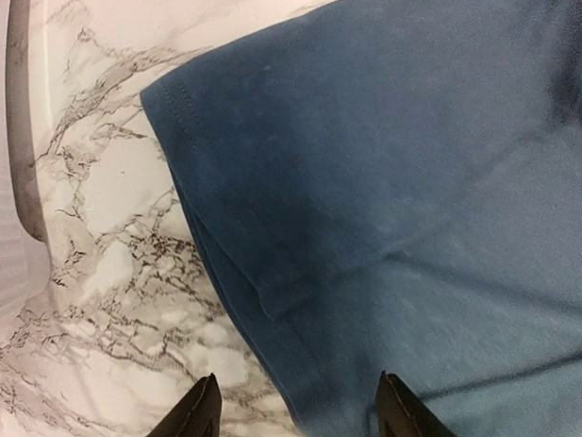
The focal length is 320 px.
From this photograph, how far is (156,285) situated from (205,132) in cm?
7.2

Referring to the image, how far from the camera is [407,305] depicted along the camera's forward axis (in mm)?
126

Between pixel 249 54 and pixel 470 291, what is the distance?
5.66 inches

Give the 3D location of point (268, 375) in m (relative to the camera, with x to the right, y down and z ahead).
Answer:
(-0.010, 0.071, 0.132)

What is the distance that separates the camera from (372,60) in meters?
0.124

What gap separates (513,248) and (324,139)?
0.100 meters

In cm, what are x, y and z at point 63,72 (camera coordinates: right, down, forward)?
(-12.9, -8.4, 13.6)

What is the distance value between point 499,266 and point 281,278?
9.9 cm

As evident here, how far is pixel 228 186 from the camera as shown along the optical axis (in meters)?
0.129

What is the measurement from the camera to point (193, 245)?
0.438 ft

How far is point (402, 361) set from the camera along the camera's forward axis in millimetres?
127

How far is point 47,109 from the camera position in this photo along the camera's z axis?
138 mm

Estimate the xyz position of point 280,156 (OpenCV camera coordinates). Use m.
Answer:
(-0.004, -0.025, 0.128)

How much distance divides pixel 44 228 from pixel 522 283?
24.7cm

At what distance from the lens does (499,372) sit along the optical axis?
0.123 meters

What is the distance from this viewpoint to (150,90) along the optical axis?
0.433ft

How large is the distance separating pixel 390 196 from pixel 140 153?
112 millimetres

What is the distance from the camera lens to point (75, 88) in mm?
136
